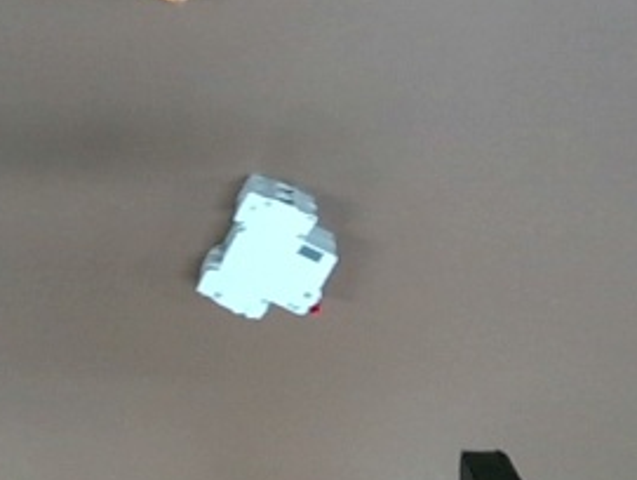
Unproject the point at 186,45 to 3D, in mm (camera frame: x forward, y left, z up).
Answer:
(530, 79, 116)

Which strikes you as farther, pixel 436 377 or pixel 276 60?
pixel 436 377

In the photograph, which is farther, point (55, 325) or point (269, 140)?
point (55, 325)

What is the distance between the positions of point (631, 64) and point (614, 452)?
272 mm

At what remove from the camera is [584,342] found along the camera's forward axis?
2.031 ft

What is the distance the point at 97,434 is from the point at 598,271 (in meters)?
0.353

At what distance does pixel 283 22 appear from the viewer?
1.727 ft

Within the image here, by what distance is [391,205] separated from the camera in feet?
1.889

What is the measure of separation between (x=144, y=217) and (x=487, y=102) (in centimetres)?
22.4

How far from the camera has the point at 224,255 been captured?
1.811 feet

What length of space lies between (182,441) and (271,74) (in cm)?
26.8

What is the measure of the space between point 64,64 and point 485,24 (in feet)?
0.825

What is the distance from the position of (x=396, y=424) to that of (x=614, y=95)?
262mm

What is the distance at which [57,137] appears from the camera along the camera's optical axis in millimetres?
550

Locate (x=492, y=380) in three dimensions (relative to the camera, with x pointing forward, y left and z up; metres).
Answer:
(0.628, -0.114, -0.091)

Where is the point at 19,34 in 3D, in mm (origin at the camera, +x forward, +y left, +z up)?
(523, 179, 123)

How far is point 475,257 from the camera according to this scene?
592 millimetres

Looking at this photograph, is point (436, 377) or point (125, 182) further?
point (436, 377)

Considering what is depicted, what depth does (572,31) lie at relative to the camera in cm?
53.5

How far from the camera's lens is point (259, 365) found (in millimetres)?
620

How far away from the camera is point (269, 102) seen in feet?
1.792
